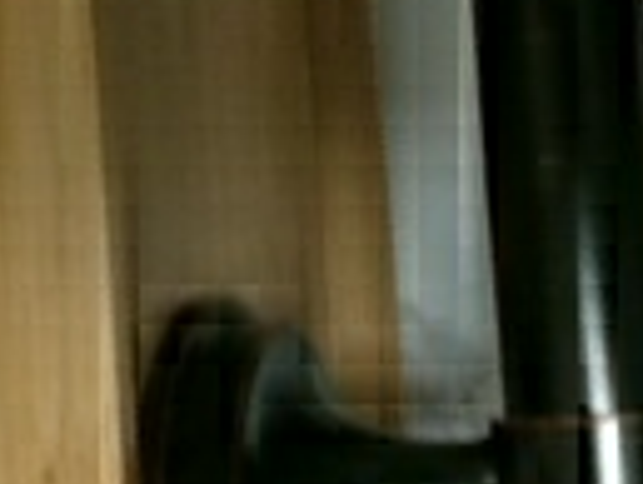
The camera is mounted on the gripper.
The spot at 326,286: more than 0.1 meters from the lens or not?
yes
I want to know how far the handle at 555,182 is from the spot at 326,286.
Just about 0.074 meters.
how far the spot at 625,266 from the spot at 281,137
Looks like 0.070 meters.
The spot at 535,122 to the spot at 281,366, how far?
That's roughly 0.042 meters.
